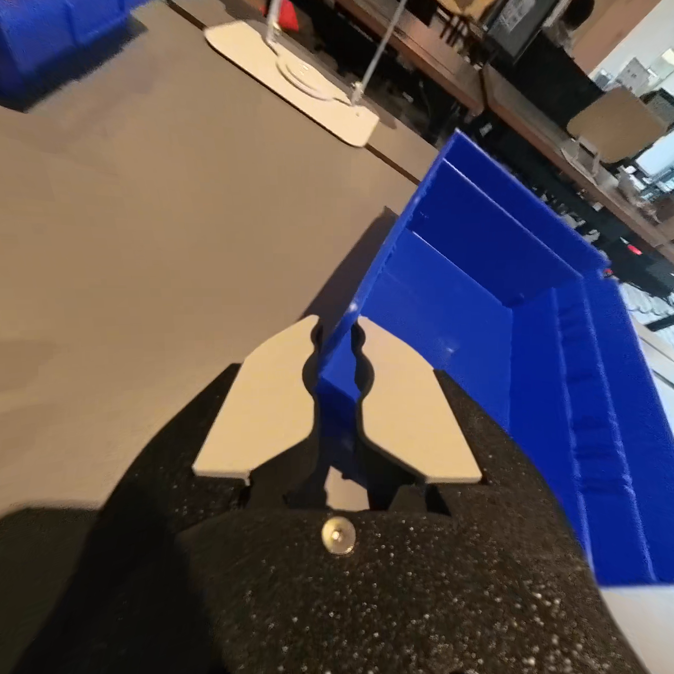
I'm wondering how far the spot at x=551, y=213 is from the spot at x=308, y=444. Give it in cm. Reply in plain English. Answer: My estimate is 35.1 centimetres.
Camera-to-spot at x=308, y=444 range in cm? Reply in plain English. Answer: The camera is 7.1 centimetres from the spot at x=308, y=444.
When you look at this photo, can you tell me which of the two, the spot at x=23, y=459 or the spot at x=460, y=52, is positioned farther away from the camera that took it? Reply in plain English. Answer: That's the spot at x=460, y=52.
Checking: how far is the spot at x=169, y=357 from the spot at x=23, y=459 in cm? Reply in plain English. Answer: roughly 7.0 centimetres
